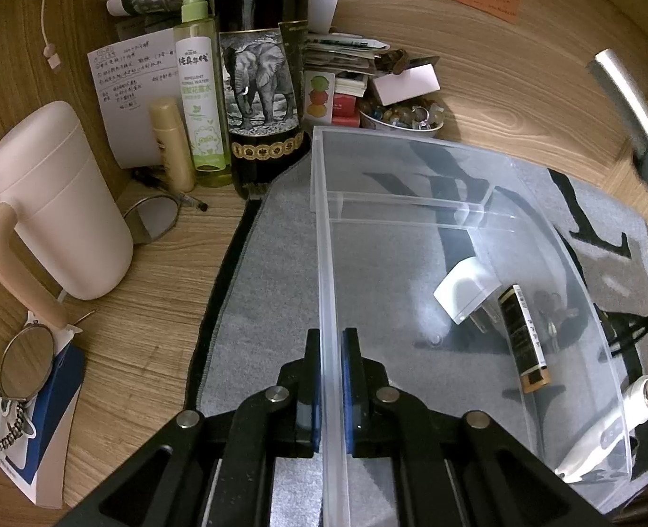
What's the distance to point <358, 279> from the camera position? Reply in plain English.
Point <358, 279> sits about 0.204 m away.
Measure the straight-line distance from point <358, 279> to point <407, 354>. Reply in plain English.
I'd say 0.062 m.
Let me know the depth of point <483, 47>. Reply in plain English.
Its depth is about 0.260 m.
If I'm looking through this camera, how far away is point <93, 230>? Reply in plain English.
It's 0.159 m away.
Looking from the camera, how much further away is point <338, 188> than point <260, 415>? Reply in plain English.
Point <338, 188> is farther by 0.153 m.
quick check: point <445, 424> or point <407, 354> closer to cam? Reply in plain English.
Point <445, 424>, I think.
